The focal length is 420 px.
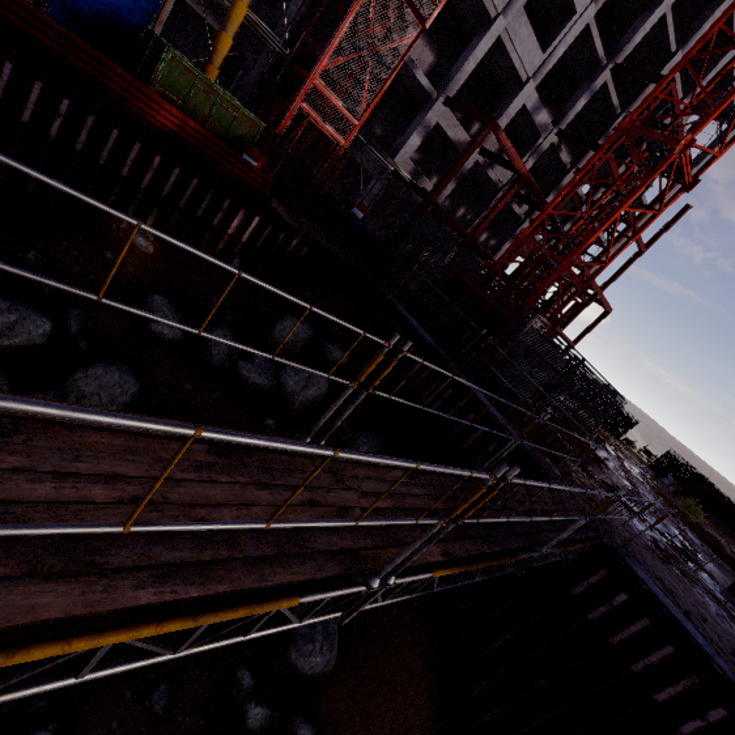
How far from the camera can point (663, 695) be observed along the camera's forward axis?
7784 millimetres

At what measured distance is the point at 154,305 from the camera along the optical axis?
10.5m

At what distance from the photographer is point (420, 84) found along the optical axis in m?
20.8

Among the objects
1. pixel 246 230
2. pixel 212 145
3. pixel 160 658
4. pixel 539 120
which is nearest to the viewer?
pixel 160 658

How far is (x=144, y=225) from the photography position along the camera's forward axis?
7.08 feet

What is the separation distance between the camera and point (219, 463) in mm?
3043

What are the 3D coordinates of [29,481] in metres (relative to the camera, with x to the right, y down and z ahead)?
(-1.72, 0.59, 2.04)

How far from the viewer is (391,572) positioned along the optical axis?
11.1 ft

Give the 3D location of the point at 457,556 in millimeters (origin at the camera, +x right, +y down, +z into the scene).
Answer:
(928, 1984, 4379)

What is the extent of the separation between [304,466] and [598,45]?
3022 centimetres

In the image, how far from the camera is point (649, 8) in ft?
79.0

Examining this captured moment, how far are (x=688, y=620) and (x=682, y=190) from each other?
592 inches

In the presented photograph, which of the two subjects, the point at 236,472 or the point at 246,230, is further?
the point at 246,230

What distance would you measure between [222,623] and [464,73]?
2442cm

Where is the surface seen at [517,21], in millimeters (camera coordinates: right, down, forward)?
(7070, -16418, 20689)

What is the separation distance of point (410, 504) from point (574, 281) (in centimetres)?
1571

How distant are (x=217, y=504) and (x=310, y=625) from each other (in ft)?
22.2

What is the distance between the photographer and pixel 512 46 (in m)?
21.5

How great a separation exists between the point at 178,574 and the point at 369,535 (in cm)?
175

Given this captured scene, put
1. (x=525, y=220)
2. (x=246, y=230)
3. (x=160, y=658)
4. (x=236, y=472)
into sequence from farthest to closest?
1. (x=525, y=220)
2. (x=246, y=230)
3. (x=236, y=472)
4. (x=160, y=658)

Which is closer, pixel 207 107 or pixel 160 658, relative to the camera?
pixel 160 658

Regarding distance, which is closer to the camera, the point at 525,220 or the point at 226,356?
the point at 226,356

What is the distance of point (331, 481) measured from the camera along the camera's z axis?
12.6ft
